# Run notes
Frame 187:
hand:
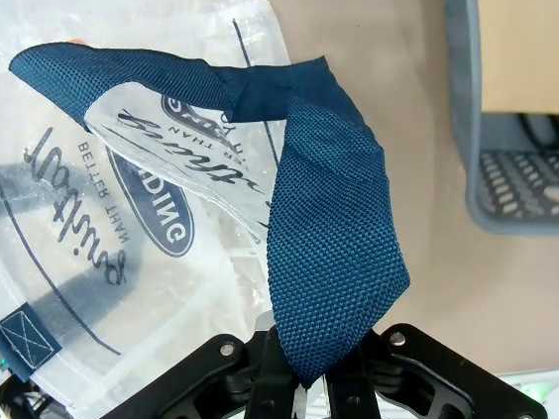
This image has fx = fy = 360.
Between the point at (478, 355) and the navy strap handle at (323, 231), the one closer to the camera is the navy strap handle at (323, 231).
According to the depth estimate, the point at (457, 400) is 74 mm from the camera.
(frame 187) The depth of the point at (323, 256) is 102 mm.
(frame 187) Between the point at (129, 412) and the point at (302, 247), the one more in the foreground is the point at (129, 412).
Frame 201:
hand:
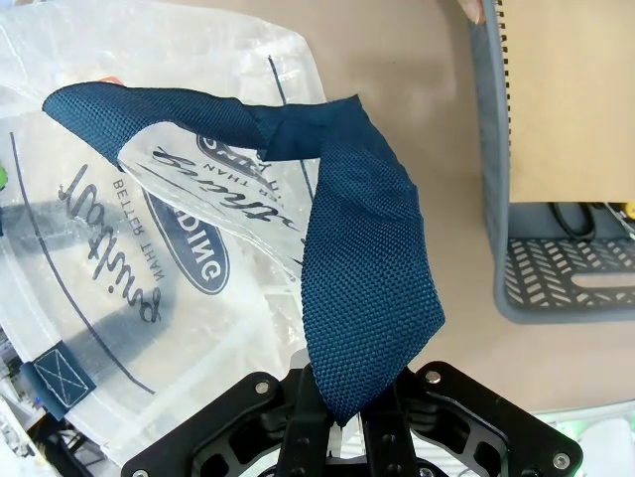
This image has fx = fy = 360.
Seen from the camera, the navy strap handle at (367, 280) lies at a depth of 102 mm.
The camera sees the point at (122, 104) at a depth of 112 mm.
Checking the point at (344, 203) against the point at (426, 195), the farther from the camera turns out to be the point at (426, 195).
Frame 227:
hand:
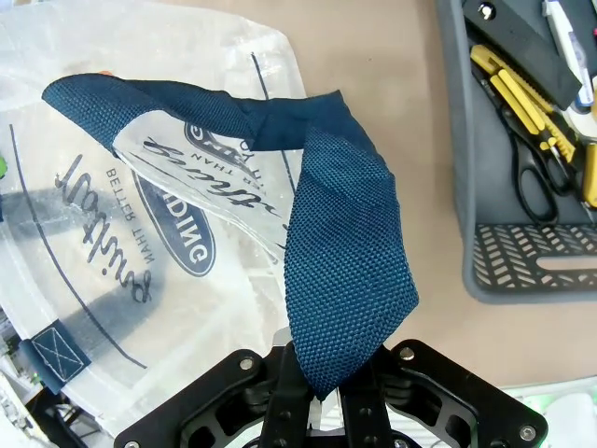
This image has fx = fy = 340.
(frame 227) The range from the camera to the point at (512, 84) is 217 mm.
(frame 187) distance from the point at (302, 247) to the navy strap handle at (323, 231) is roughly 8 mm
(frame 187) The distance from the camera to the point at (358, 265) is 101 mm.
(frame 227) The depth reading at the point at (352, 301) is 100 mm.
